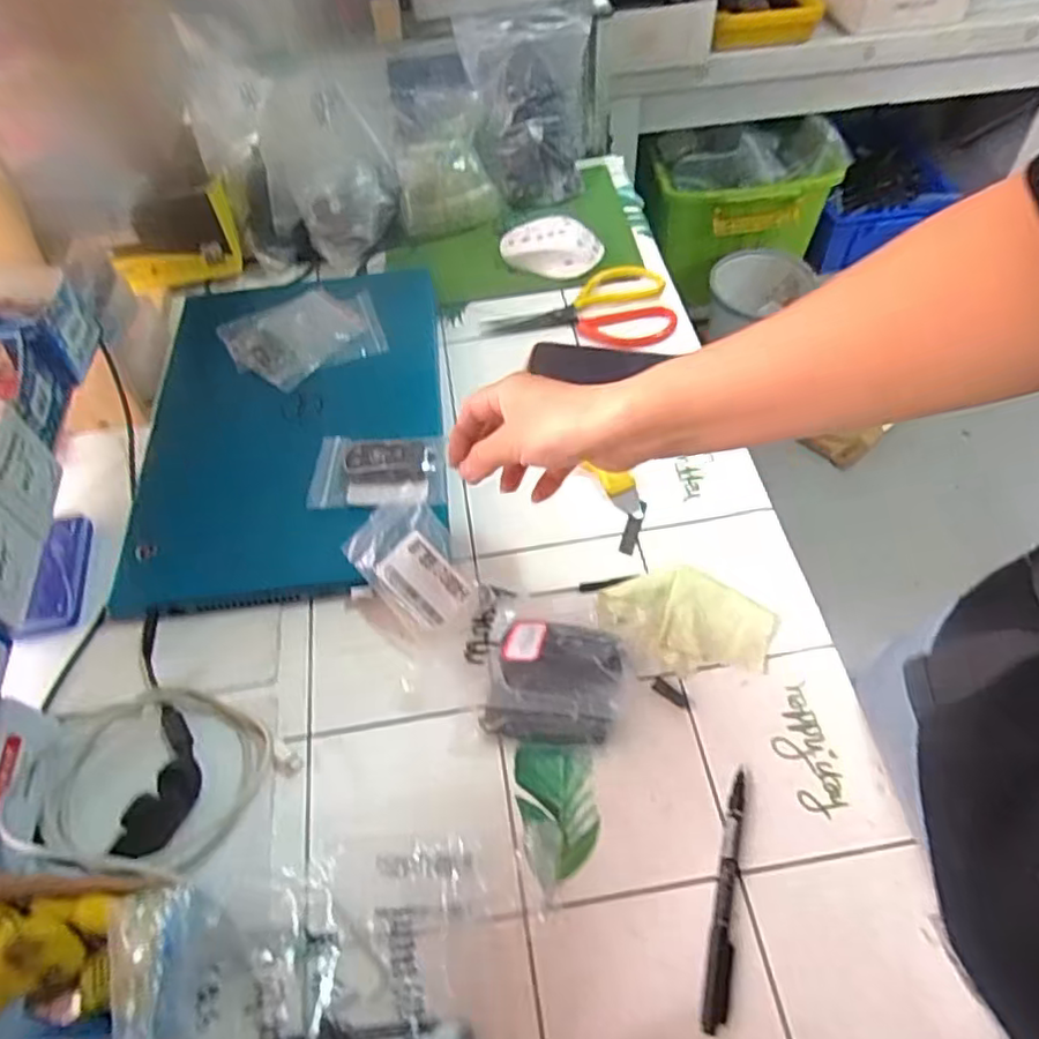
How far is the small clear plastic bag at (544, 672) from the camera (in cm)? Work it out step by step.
Edges: (487, 668), (626, 668)
Actual size across the line of sight ≈ 8.9 cm
Size in pixels = 626 - 487 = 139 px
Focal length ≈ 730 px
Distance from the camera = focal length × actual size / size in pixels = 730 × 8.9 / 139 = 46.7 cm
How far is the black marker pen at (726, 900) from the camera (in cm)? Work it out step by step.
Edges: (736, 773), (713, 1036)
Actual size across the line of sight ≈ 14.2 cm
Size in pixels = √((736 - 713)² + (1036 - 773)²) = 264 px
Distance from the camera = focal length × actual size / size in pixels = 730 × 14.2 / 264 = 39.3 cm
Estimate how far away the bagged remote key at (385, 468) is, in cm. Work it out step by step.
Edges: (313, 472), (445, 472)
Actual size across the line of sight ≈ 9.9 cm
Size in pixels = 445 - 313 = 132 px
Distance from the camera = focal length × actual size / size in pixels = 730 × 9.9 / 132 = 54.8 cm
